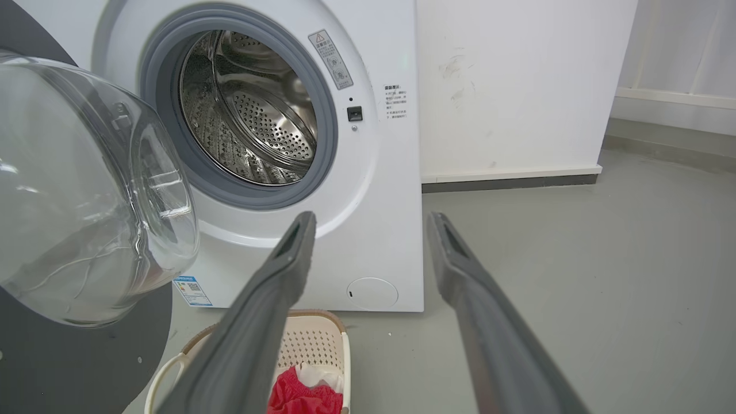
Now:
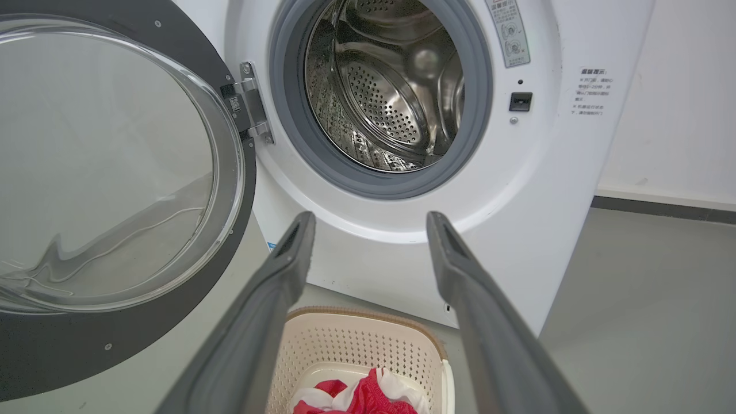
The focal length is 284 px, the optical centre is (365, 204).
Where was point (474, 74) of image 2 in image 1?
[317, 96]
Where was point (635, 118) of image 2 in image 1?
[477, 117]
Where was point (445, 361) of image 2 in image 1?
[343, 333]
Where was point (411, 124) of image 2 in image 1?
[302, 142]
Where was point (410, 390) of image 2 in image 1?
[328, 374]
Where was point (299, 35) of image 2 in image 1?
[167, 73]
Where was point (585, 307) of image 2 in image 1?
hidden
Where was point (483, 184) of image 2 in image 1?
[348, 181]
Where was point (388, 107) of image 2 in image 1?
[278, 129]
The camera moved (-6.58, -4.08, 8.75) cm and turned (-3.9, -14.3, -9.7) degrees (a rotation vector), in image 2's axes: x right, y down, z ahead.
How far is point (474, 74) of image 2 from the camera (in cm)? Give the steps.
Same point in image 1: (317, 96)
Lens distortion: small
Without the rotation = (317, 96) rotated by (3.9, 14.3, 9.7) degrees = (409, 73)
Shift in x = 409 - 474 = -65 px
Pixels from centre = 409 - 365 = 44 px
Depth = (focal length * move right - pixels from centre * move ahead) / shift = (284 * (-6.58) - 44 * 8.75) / (-65) = (-1868.72 - 385) / (-65) = -2253.72 / (-65) = 34.7 cm
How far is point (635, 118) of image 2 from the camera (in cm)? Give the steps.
Same point in image 1: (477, 117)
Lens distortion: too large to triangulate
Depth ≈ 74.1 cm
